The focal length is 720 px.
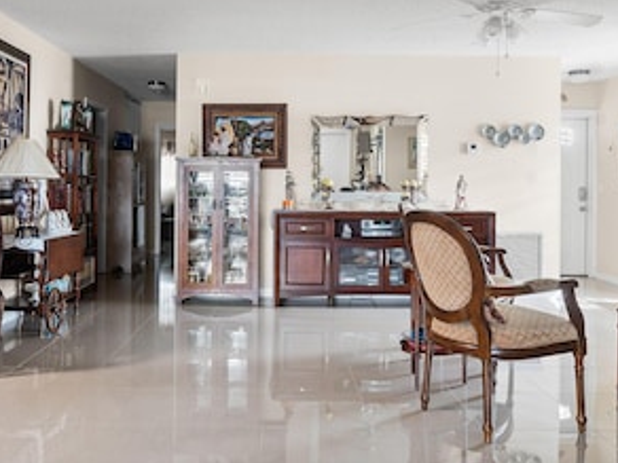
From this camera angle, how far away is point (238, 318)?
5.91 m

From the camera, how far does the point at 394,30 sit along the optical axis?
5.85 meters

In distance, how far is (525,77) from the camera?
280 inches

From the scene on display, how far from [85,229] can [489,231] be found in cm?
390

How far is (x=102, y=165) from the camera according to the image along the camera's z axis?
8.17 m

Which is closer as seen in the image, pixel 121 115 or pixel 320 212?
pixel 320 212

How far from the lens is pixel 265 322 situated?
5.73 m

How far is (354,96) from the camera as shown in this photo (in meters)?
7.01

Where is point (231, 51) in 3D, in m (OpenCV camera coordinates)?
(-0.75, -1.72, 6.80)

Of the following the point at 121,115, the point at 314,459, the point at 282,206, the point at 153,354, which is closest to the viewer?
the point at 314,459

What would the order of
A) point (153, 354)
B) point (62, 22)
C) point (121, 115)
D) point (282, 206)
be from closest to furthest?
point (153, 354)
point (62, 22)
point (282, 206)
point (121, 115)

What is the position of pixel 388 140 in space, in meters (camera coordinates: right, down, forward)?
(0.75, -0.88, 6.98)

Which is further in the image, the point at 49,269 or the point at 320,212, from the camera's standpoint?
the point at 320,212

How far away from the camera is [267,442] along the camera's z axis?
2.98m

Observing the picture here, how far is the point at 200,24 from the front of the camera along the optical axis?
5656mm

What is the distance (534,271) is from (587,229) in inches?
71.1

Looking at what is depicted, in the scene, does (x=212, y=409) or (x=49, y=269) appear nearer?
(x=212, y=409)

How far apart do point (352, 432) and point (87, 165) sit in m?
5.04

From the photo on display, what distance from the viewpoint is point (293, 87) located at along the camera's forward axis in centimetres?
695

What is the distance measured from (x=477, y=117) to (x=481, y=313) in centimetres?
438

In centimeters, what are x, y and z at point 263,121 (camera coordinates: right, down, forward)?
(-45, -107, 693)

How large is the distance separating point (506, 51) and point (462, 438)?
163 inches

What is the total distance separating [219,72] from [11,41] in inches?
79.9
